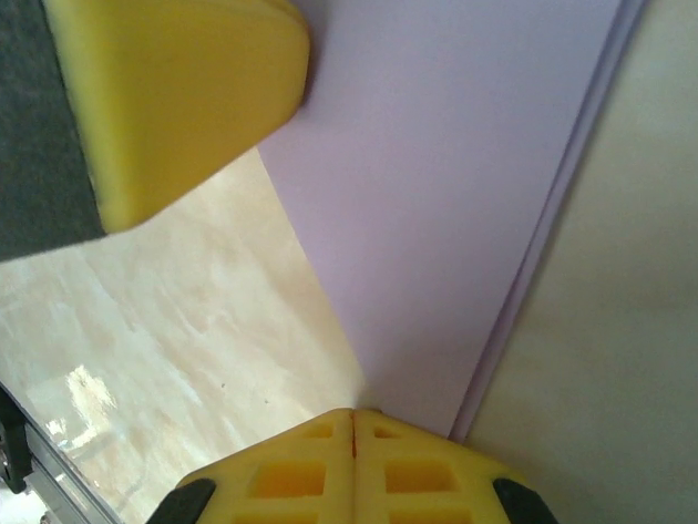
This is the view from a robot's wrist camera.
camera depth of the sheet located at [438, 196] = 6.9 centimetres
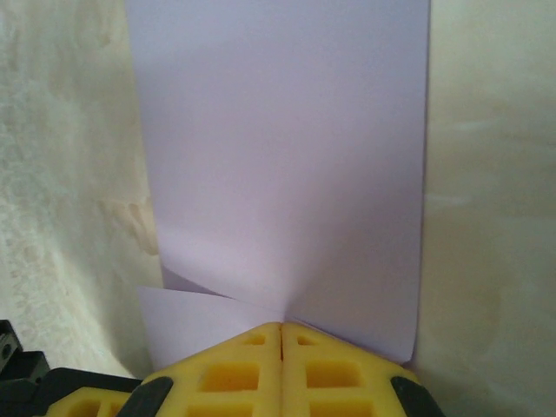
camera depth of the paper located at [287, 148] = 8.3 centimetres
